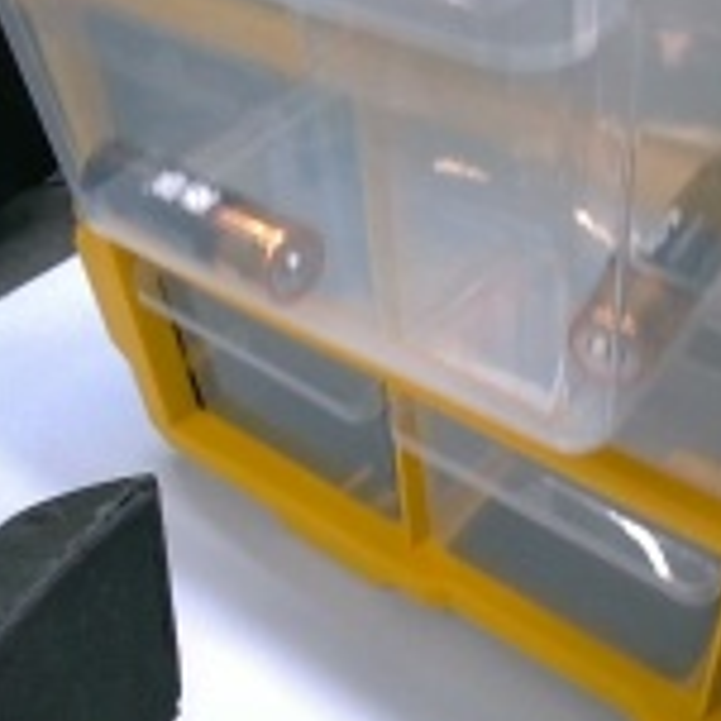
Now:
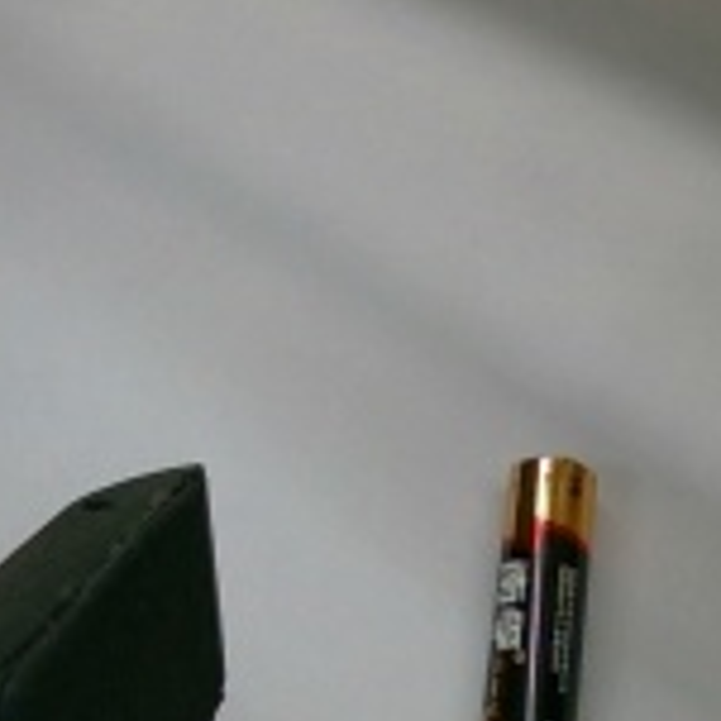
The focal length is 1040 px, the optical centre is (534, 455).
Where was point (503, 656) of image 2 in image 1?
out of view
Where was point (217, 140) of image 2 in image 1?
out of view
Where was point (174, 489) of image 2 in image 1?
on the gripper
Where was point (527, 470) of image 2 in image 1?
out of view
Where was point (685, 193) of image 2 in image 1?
out of view
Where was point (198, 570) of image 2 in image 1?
on the gripper
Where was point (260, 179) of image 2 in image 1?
out of view
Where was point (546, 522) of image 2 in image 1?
out of view
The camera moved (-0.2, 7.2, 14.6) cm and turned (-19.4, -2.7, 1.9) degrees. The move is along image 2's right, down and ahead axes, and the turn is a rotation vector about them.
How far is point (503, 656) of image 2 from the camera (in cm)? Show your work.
Same point in image 1: out of view, so can't triangulate
Estimated depth ~ 15.2 cm
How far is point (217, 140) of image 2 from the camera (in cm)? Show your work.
Same point in image 1: out of view, so can't triangulate
Estimated depth ~ 20.6 cm
